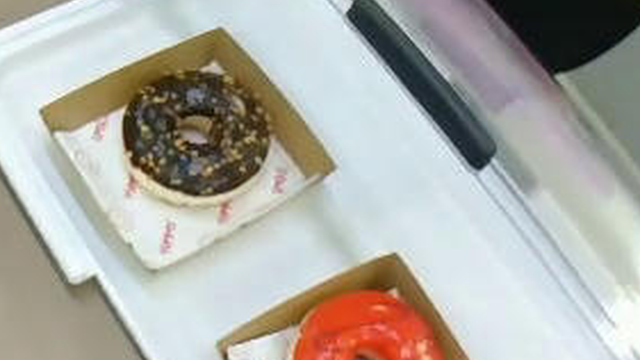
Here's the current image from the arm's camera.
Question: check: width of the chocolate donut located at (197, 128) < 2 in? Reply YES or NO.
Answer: NO

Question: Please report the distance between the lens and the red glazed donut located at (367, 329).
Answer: 45.7 cm

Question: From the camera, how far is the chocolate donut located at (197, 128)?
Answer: 51.0 cm

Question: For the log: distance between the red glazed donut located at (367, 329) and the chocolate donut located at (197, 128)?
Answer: 16.1 cm

